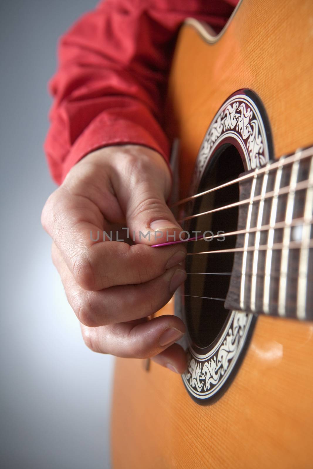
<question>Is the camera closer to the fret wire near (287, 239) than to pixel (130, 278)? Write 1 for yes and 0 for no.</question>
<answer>1</answer>
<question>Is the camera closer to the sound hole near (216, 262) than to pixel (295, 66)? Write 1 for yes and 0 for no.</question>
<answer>0</answer>
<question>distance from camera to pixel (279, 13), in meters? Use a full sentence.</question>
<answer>From where the picture was taken, pixel (279, 13) is about 0.187 m away.</answer>
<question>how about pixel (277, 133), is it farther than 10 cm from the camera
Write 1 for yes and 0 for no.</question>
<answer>1</answer>
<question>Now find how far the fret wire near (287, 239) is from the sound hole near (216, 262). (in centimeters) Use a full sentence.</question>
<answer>Between the sound hole near (216, 262) and the fret wire near (287, 239), the distance is 7.9 cm.</answer>
